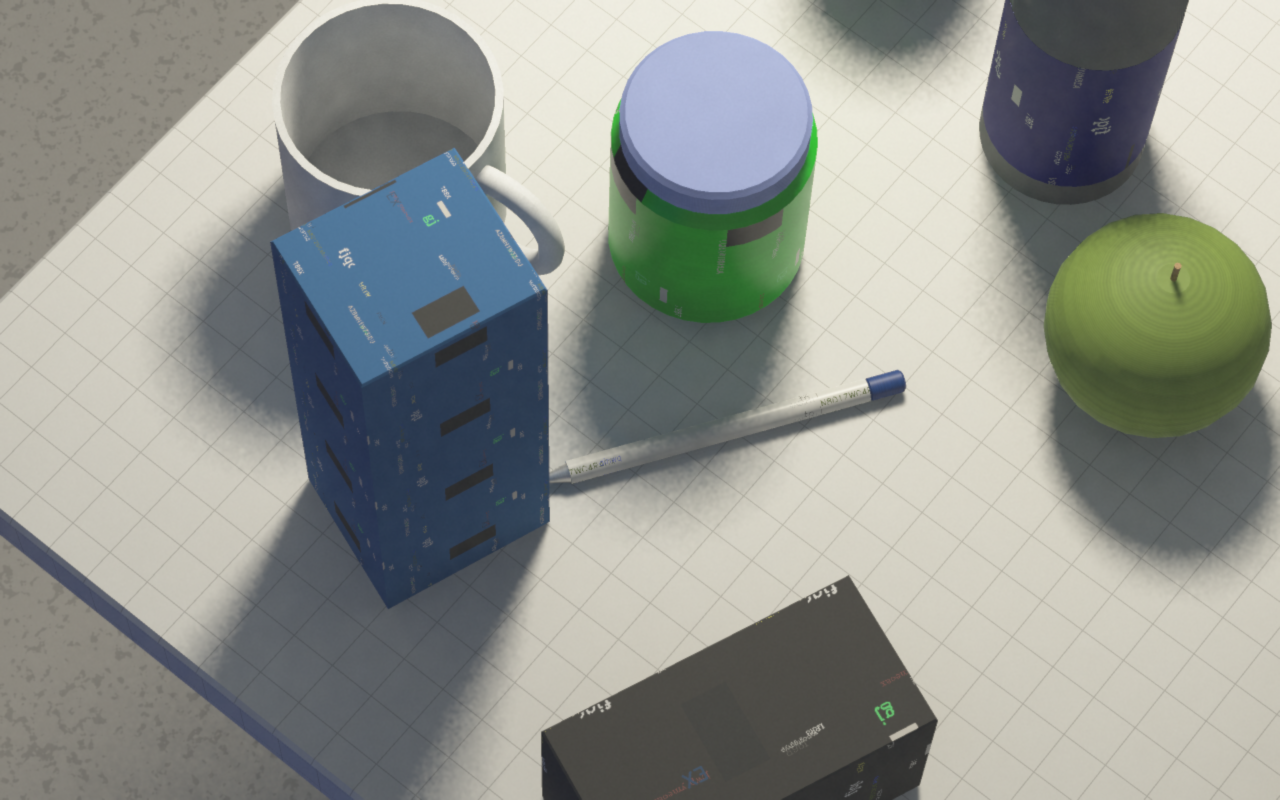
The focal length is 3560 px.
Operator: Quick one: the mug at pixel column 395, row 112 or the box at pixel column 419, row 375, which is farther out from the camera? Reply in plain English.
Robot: Measured from the camera, the farther of the box at pixel column 419, row 375 and the mug at pixel column 395, row 112 is the mug.
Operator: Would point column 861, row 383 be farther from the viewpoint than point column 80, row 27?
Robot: No
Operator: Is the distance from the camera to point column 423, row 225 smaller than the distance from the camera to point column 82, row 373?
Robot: Yes
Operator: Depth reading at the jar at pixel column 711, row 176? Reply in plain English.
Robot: The jar at pixel column 711, row 176 sits 4.2 feet from the camera.
